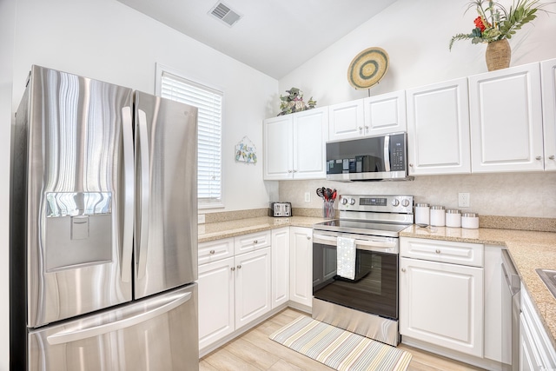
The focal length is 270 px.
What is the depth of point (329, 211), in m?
3.07
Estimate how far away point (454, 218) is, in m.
2.29
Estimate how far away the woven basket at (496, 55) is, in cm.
201.6
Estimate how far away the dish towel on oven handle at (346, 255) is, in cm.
230.3
